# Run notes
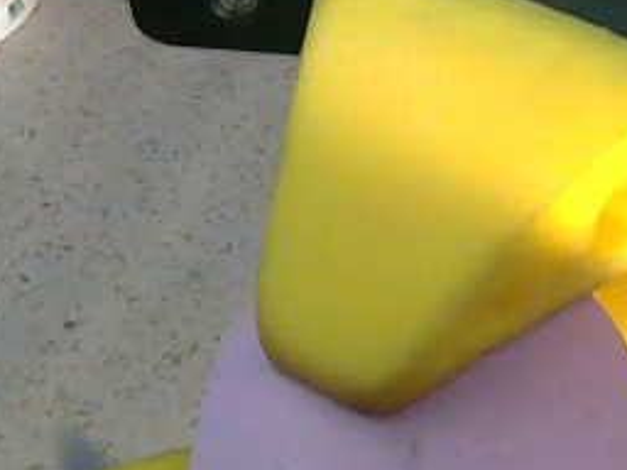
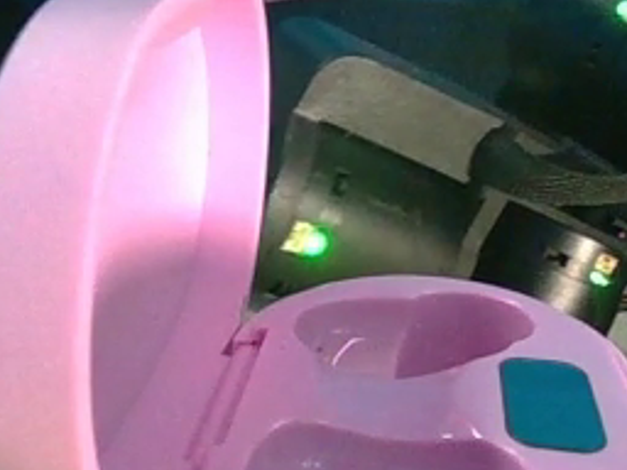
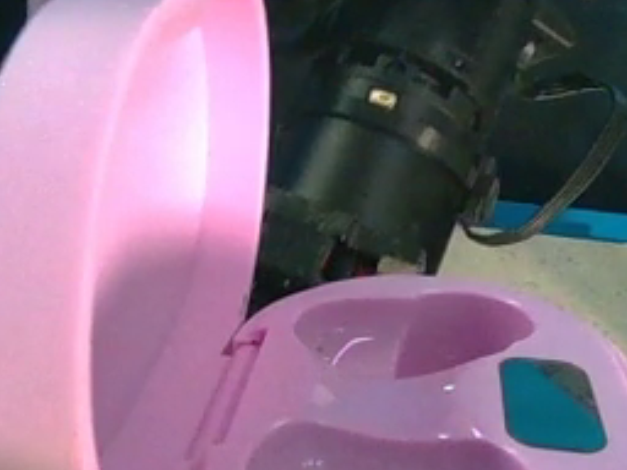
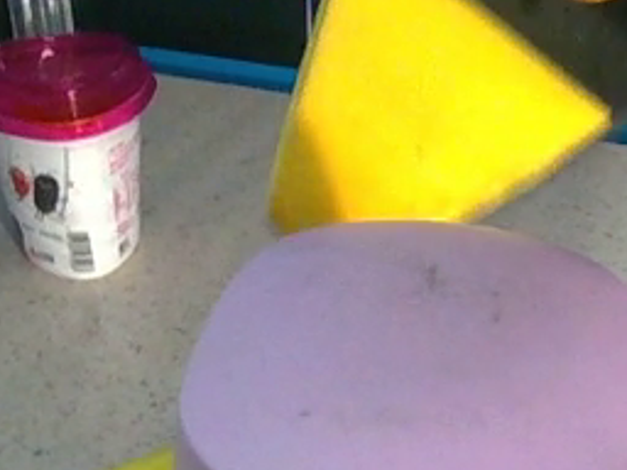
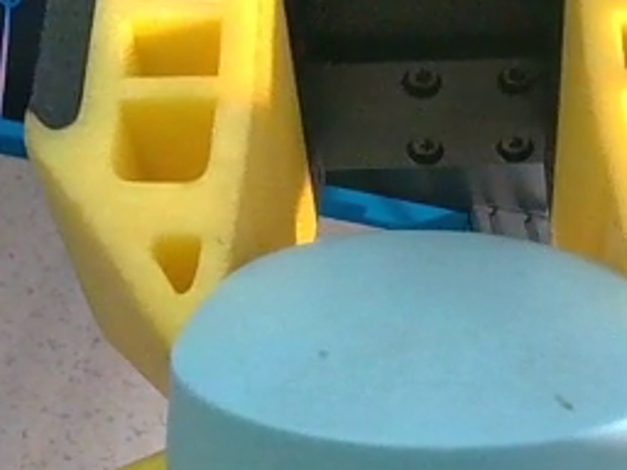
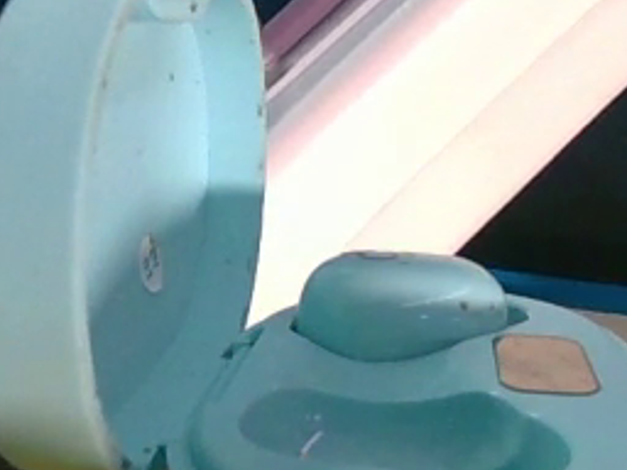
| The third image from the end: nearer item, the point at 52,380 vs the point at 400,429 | the point at 400,429 |
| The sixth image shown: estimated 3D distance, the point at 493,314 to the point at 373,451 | 19 mm |
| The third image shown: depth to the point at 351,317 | 96 mm |
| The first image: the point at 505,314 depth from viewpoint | 79 mm |
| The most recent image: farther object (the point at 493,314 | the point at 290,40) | the point at 290,40 |
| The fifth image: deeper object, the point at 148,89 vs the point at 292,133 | the point at 292,133 |
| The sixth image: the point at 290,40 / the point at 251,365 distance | 125 mm |
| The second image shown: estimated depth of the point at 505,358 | 85 mm |
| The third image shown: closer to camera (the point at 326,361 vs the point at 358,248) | the point at 326,361 |
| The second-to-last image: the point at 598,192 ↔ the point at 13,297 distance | 488 mm |
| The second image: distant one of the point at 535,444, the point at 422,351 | the point at 422,351 |
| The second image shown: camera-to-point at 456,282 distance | 99 mm |
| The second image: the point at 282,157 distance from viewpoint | 205 mm |
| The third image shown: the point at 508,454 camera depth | 73 mm |
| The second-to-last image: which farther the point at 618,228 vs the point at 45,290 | the point at 45,290 |
